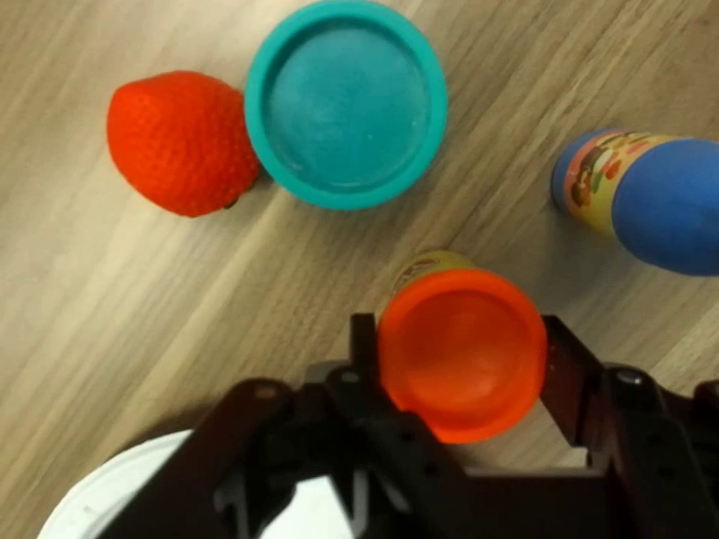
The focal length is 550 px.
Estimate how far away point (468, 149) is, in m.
0.191
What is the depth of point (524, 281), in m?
0.205
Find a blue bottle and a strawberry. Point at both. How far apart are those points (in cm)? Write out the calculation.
Blue bottle: pixel (690, 206), depth ≈ 12.0 cm
Strawberry: pixel (181, 142), depth ≈ 15.1 cm
Gap in the image plane ≈ 12.3 cm
Depth gap = 15.1 - 12.0 = 3.1 cm
Straight-line distance = √(gap in the image plane² + depth gap²) = √(12.3² + 3.1²) = 12.7 cm
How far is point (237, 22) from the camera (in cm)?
18.1
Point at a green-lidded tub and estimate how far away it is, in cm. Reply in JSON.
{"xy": [346, 105], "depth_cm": 13.9}
